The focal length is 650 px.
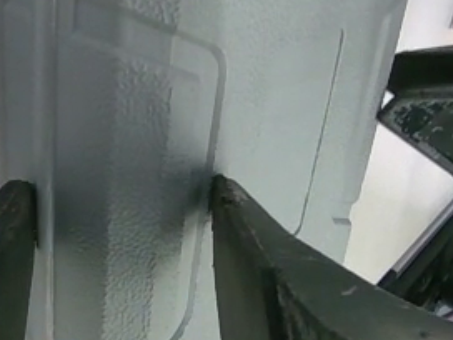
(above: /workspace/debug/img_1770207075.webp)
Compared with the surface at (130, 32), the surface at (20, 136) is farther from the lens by 24 millimeters.
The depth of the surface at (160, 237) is 142 millimeters.
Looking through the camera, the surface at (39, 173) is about 136 millimeters away.
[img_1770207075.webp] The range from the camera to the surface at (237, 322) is 118 millimeters.
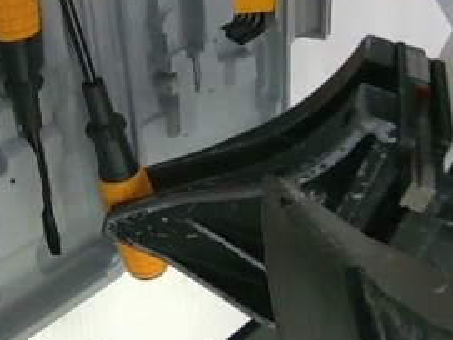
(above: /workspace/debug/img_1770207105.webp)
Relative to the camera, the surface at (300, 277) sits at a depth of 122 millimeters.
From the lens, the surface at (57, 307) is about 302 millimeters away.
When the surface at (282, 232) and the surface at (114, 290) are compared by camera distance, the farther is the surface at (114, 290).
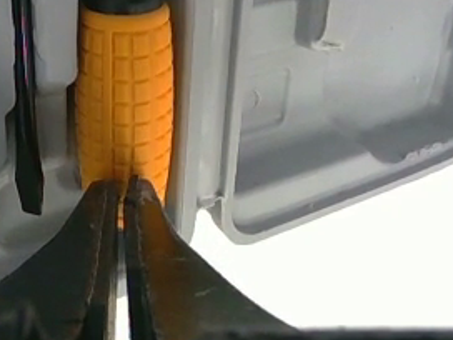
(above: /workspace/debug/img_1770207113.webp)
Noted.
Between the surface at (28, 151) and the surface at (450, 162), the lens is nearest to the surface at (28, 151).
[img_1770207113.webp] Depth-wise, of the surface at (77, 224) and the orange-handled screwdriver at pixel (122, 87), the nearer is the surface at (77, 224).
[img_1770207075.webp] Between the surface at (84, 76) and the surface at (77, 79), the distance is 2 millimeters.
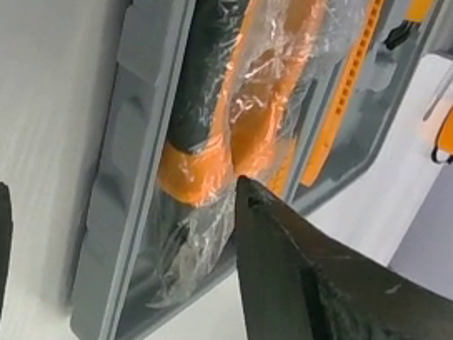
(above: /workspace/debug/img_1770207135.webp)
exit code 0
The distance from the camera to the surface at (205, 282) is 291 millimeters.
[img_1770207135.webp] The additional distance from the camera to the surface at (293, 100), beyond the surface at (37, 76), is 80 millimeters.
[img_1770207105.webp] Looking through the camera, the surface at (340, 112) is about 240 millimeters away.
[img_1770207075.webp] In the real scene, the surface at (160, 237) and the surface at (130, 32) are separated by 48 millimeters, point to point.
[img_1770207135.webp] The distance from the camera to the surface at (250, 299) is 134 millimeters.
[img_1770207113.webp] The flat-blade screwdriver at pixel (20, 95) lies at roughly 138 millimeters from the camera.
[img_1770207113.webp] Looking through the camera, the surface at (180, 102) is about 163 millimeters away.
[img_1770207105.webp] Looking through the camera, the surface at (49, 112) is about 277 millimeters away.
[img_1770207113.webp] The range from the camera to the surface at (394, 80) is 219 millimeters.
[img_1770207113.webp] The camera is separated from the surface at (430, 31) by 221 millimeters.
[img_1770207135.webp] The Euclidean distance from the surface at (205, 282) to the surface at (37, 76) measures 148 millimeters.
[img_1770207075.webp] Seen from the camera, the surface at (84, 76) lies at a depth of 121 millimeters.
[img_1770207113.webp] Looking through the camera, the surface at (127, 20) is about 140 millimeters away.
